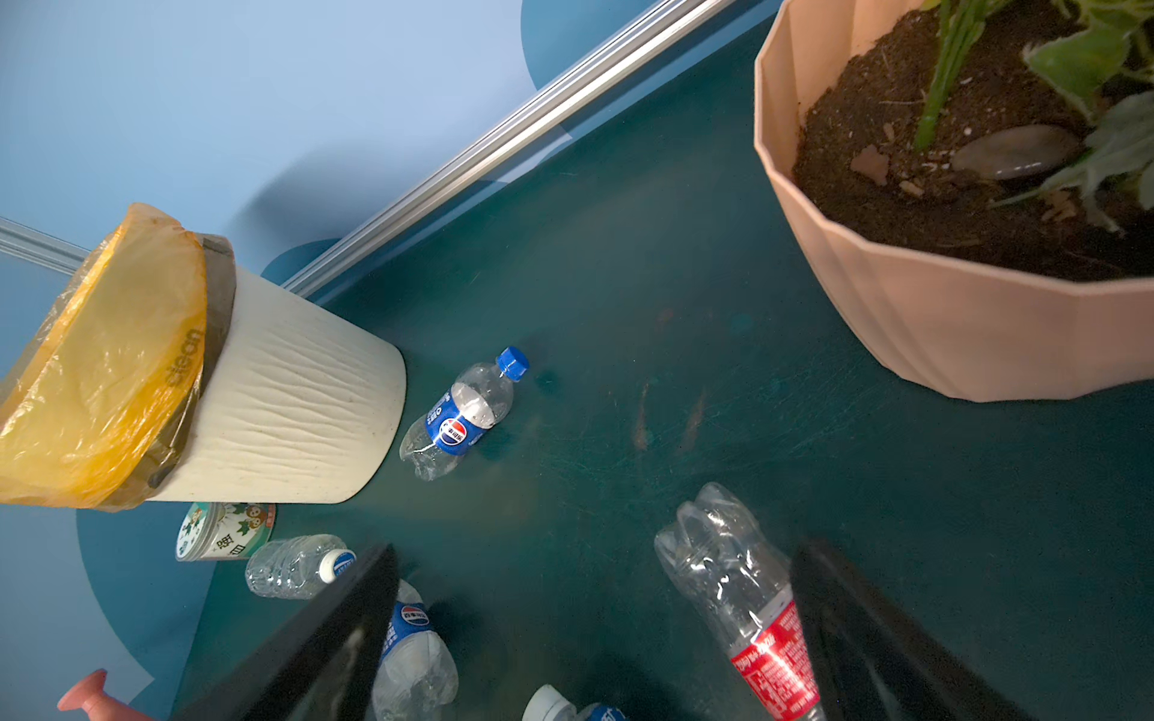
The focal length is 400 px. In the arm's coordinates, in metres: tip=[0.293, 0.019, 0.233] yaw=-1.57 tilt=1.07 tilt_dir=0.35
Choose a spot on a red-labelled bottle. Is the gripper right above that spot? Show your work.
Red-labelled bottle: at (743, 599)
Going straight down, the gripper lands at: (750, 578)
Gap right in the picture: about -0.005 m
Gap up in the picture: about -0.009 m
Picture right, in the arm's axes = (cos(yaw), sin(yaw)) = (cos(-1.57), sin(-1.57)) = (0.001, -1.000)
Picture up, in the arm's axes = (-sin(yaw), cos(yaw)) = (1.000, 0.001)
Move = gap right * picture right + gap up * picture up = -0.005 * (0.001, -1.000) + (-0.009) * (1.000, 0.001) = (-0.009, 0.005) m
Goal = tip + move = (0.293, 0.019) + (-0.009, 0.005) = (0.284, 0.024) m
Distance to move = sqrt((-0.009)^2 + 0.005^2) = 0.010 m
Lined up (within 0.02 m)? 0.010 < 0.02, so yes
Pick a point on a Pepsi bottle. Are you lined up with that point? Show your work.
Pepsi bottle: at (464, 415)
Going straight down, the gripper lands at: (750, 578)
Gap right in the picture: about -0.242 m
Gap up in the picture: about 0.130 m
Picture right, in the arm's axes = (cos(yaw), sin(yaw)) = (cos(-1.57), sin(-1.57)) = (0.001, -1.000)
Picture up, in the arm's axes = (-sin(yaw), cos(yaw)) = (1.000, 0.001)
Move = gap right * picture right + gap up * picture up = -0.242 * (0.001, -1.000) + 0.130 * (1.000, 0.001) = (0.130, 0.242) m
Goal = tip + move = (0.293, 0.019) + (0.130, 0.242) = (0.423, 0.261) m
Distance to move = sqrt(0.130^2 + 0.242^2) = 0.275 m
Lined up (within 0.02 m)? 0.275 >= 0.02, so no
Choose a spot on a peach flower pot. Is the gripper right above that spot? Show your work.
Peach flower pot: at (936, 325)
Going straight down, the gripper lands at: (750, 578)
Gap right in the picture: about 0.097 m
Gap up in the picture: about 0.078 m
Picture right, in the arm's axes = (cos(yaw), sin(yaw)) = (cos(-1.57), sin(-1.57)) = (0.001, -1.000)
Picture up, in the arm's axes = (-sin(yaw), cos(yaw)) = (1.000, 0.001)
Move = gap right * picture right + gap up * picture up = 0.097 * (0.001, -1.000) + 0.078 * (1.000, 0.001) = (0.078, -0.097) m
Goal = tip + move = (0.293, 0.019) + (0.078, -0.097) = (0.371, -0.078) m
Distance to move = sqrt(0.078^2 + (-0.097)^2) = 0.124 m
Lined up (within 0.02 m)? 0.124 >= 0.02, so no
